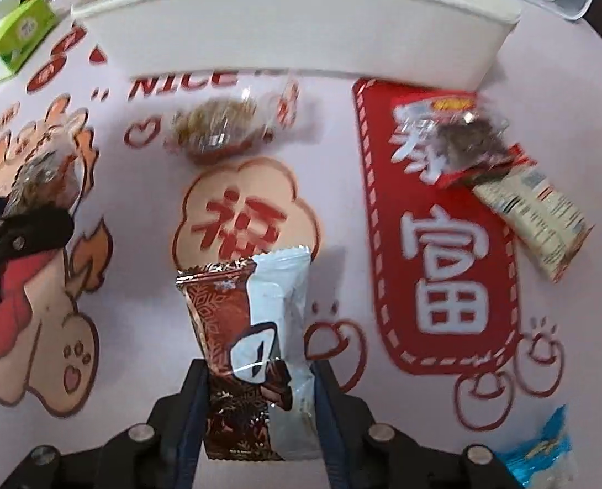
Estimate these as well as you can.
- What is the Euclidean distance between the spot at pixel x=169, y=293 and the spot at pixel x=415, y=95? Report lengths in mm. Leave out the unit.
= 210
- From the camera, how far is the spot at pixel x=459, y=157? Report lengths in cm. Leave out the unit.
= 17.7
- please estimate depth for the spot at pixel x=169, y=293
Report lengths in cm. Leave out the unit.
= 16.7
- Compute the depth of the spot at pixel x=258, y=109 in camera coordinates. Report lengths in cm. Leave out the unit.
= 18.1
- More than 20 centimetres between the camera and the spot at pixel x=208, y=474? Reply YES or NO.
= NO
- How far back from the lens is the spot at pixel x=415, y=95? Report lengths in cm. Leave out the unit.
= 21.8
